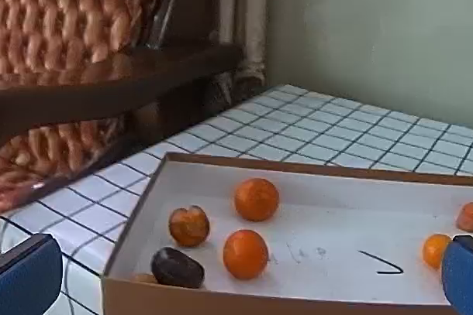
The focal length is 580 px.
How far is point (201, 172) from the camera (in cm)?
57.0
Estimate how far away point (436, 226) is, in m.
0.55
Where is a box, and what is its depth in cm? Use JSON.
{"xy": [346, 280], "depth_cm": 46.1}
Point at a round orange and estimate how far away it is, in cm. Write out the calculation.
Pixel: (243, 255)
Opposite edges: (234, 232), (256, 276)
Size in the image = √((256 − 234)² + (276 − 232)²) = 49 px
Actual size ≈ 4.0 cm
Distance = focal length × actual size / size in the image = 580 × 4.0 / 49 = 47.3 cm
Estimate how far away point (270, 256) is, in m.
0.49
